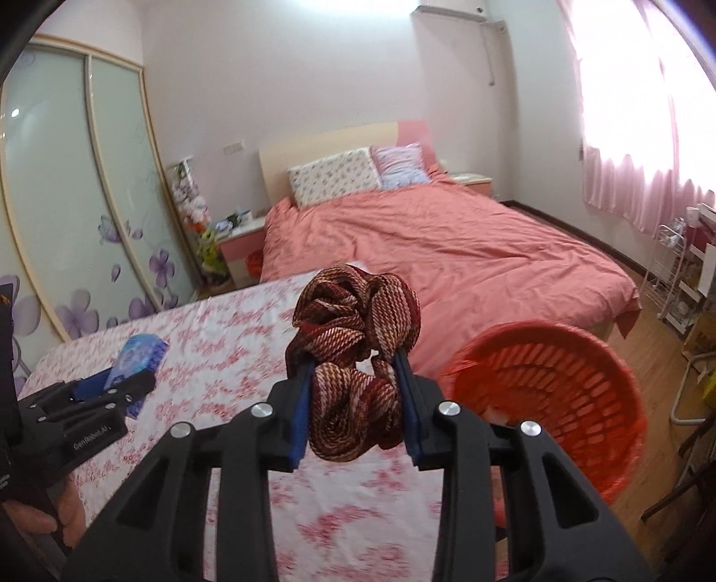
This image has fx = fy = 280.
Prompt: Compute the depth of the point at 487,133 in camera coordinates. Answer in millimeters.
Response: 2310 mm.

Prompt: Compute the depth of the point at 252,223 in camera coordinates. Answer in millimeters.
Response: 2045 mm.

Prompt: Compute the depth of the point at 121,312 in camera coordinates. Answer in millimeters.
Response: 1144 mm.

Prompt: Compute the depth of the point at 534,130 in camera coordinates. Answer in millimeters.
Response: 2017 mm.

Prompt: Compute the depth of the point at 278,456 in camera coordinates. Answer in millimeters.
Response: 65 mm.

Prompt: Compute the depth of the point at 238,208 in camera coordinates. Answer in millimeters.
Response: 2167 mm.

